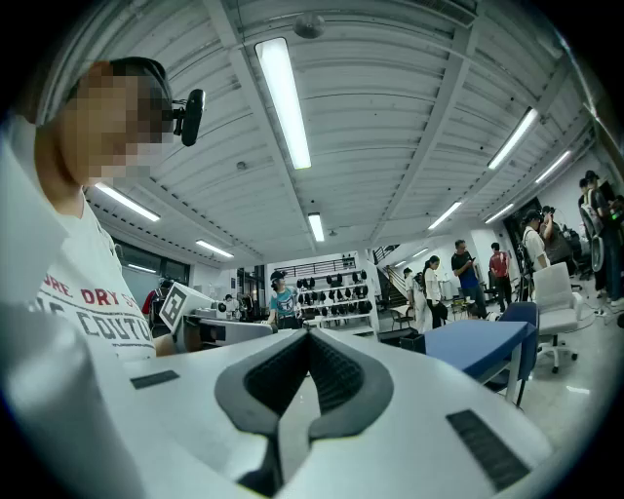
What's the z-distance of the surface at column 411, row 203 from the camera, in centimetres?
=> 284.5
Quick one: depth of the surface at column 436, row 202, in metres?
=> 2.826
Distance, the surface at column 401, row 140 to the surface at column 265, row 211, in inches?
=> 97.2
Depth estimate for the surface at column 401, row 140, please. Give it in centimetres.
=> 148.8
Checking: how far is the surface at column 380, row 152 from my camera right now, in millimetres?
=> 1682
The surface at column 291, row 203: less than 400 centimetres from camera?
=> yes
